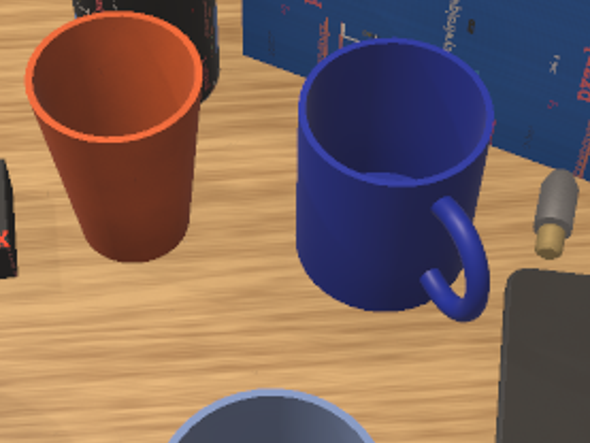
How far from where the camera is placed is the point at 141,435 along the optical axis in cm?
55.0

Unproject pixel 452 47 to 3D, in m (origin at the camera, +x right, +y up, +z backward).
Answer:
(0.071, 0.078, -0.606)

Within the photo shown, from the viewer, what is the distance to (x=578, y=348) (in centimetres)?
56.8

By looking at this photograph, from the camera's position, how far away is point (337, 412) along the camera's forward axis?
46.8cm

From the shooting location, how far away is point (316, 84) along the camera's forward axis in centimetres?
55.3

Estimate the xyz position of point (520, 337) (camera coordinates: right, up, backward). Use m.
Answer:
(0.098, -0.050, -0.571)

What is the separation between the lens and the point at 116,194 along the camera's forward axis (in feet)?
1.806

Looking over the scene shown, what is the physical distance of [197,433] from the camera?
1.546ft

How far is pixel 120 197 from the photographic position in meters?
0.552

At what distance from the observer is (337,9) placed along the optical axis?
62.2 cm

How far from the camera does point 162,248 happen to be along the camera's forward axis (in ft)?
1.962
